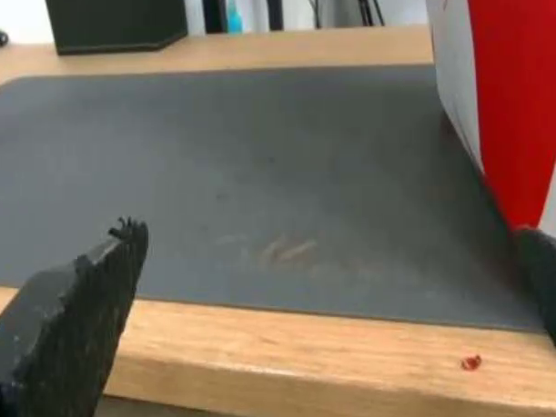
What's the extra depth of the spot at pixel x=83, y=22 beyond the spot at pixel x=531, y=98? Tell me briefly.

The gap is 60.0 centimeters.

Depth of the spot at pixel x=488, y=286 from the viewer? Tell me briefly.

23.3 centimeters, roughly.

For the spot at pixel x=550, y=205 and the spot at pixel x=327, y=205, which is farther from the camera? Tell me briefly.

The spot at pixel x=327, y=205 is further away.

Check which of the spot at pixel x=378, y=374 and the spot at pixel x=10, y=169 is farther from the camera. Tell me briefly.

That's the spot at pixel x=10, y=169.

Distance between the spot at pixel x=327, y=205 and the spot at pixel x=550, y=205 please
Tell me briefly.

Just about 14.9 centimeters.

